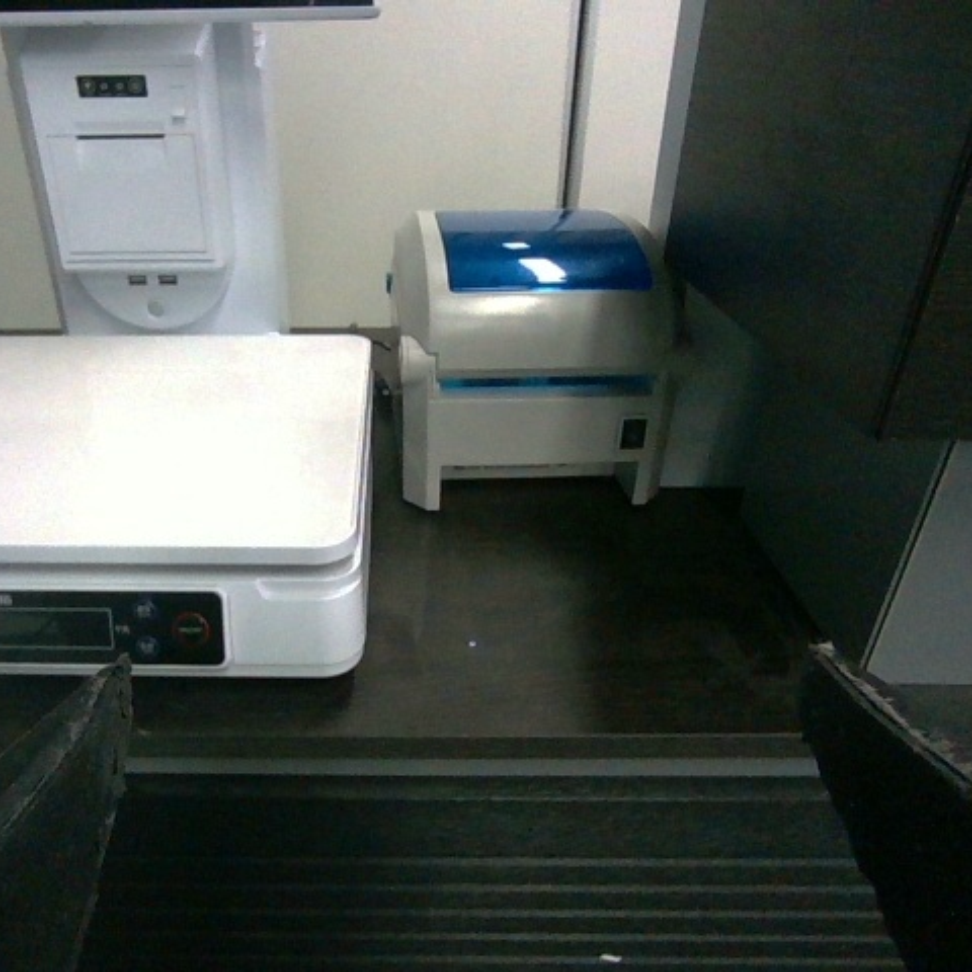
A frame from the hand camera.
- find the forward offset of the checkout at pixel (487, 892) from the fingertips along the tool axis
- In the pointing direction, the distance still to close between the jaws and the checkout at pixel (487, 892) is 193 mm.
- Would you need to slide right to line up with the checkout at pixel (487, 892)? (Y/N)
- Y.
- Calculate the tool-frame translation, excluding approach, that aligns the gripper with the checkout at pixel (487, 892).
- To line the gripper up with the checkout at pixel (487, 892) in its own frame, it should move 44 mm to the right and 321 mm down.
